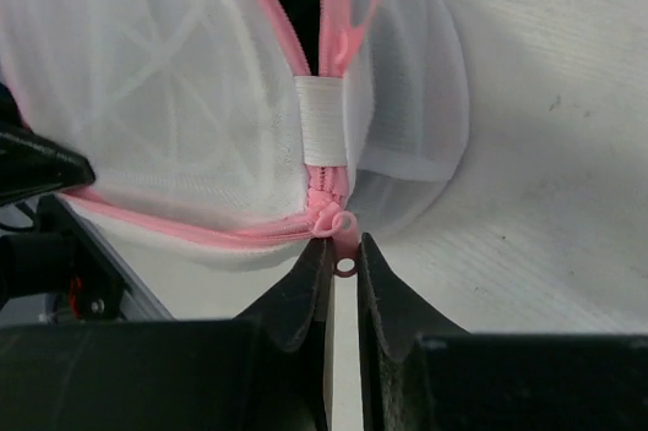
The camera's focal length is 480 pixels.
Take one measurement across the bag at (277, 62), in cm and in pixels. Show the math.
True size: about 21.0 cm
Endpoints: (1, 62), (463, 62)
Size in pixels = 463 - 1 = 462 px
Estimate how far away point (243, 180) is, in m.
0.165
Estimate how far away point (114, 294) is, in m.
0.448
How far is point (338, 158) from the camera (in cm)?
13.8
